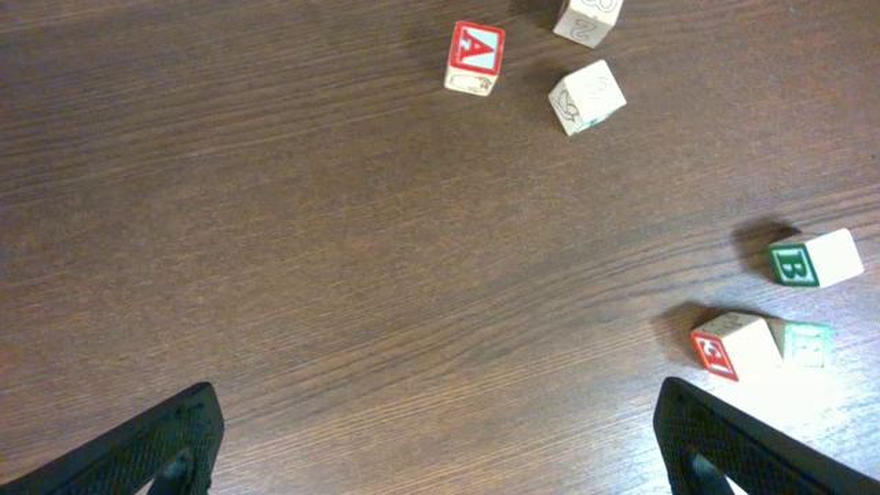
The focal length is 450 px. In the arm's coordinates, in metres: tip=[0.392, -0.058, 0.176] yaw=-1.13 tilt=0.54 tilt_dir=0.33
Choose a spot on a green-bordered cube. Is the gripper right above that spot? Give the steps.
Green-bordered cube: pixel (814, 260)
Going straight down, the gripper lands at: (419, 326)
Error right in the image ~ 0.243 m
Error up in the image ~ 0.044 m
Image right, in the arm's axes = (cos(yaw), sin(yaw)) = (cos(-1.13), sin(-1.13)) = (0.427, -0.904)
Image up, in the arm's axes = (-sin(yaw), cos(yaw)) = (0.904, 0.427)
Move = error right * image right + error up * image up = 0.243 * (0.427, -0.904) + 0.044 * (0.904, 0.427) = (0.144, -0.201) m
Target = tip + move = (0.392, -0.058) + (0.144, -0.201) = (0.536, -0.259) m
Length of the move = sqrt(0.144**2 + (-0.201)**2) = 0.247 m
Lined up (within 0.02 m)? 0.247 >= 0.02, so no
